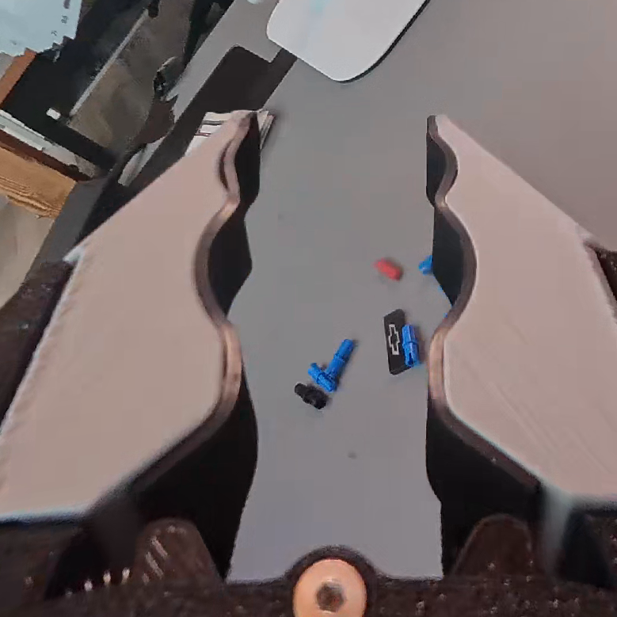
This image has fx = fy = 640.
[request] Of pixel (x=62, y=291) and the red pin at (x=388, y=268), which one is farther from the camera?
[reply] That's the red pin at (x=388, y=268).
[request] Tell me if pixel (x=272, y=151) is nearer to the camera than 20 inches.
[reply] Yes
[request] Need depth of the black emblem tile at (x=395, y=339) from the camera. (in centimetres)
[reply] Looks like 24.3 centimetres.
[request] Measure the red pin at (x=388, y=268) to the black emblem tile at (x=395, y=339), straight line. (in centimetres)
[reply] The distance is about 3.1 centimetres.
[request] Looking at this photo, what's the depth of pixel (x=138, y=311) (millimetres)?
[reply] It's about 88 millimetres away.
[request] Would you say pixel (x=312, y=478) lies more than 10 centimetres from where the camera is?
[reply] Yes
